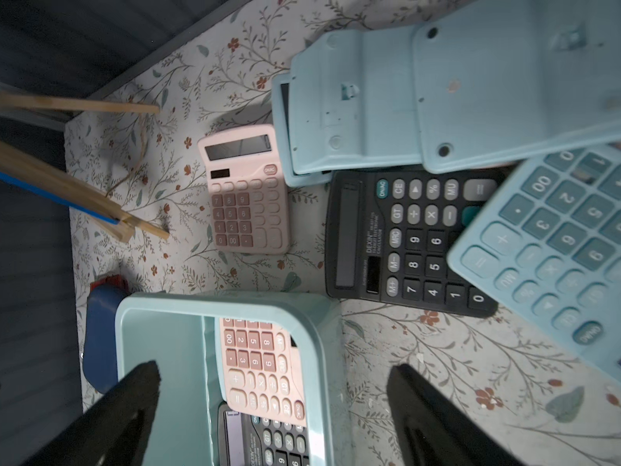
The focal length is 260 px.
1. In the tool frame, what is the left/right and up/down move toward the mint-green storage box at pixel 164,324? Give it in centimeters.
Left 12.7 cm, then down 13.2 cm
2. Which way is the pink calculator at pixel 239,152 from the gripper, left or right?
Left
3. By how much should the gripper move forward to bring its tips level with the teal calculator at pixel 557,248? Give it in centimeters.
10.0 cm
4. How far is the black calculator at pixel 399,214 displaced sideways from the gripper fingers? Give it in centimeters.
Right 11.4 cm
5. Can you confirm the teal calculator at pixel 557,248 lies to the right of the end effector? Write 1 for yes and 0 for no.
1
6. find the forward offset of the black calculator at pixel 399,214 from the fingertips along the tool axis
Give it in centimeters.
16.2 cm
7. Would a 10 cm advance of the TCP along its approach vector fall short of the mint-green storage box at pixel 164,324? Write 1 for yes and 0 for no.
1
